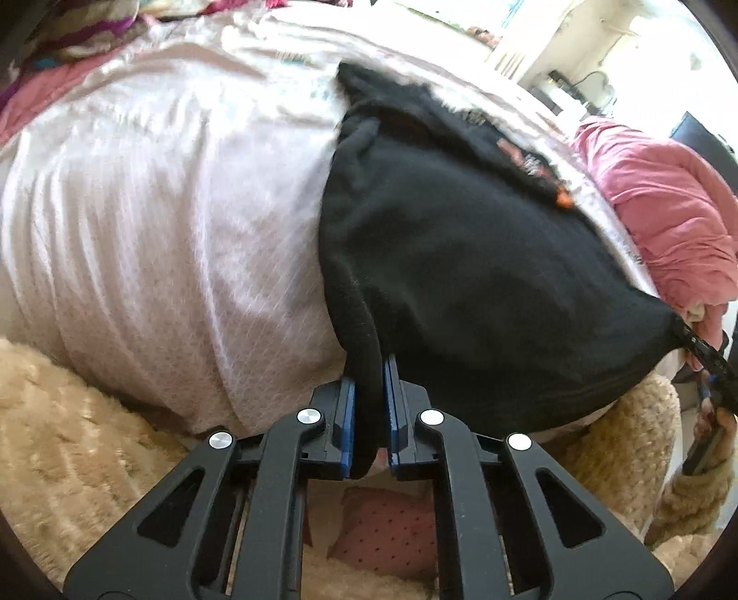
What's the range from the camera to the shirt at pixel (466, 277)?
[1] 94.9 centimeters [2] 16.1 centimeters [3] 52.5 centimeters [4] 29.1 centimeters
2
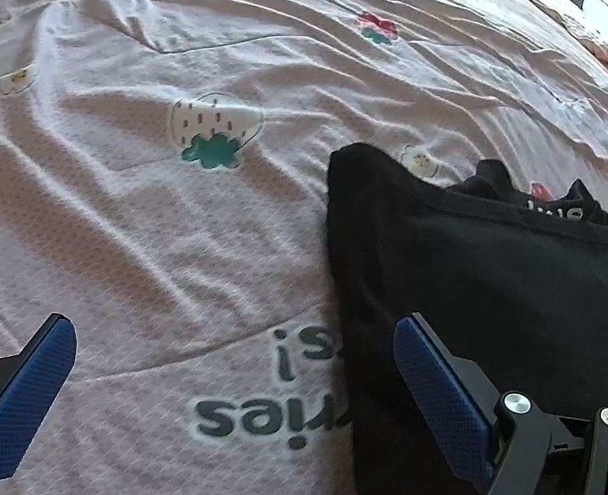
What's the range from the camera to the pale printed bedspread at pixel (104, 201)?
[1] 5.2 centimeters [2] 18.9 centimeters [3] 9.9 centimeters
2
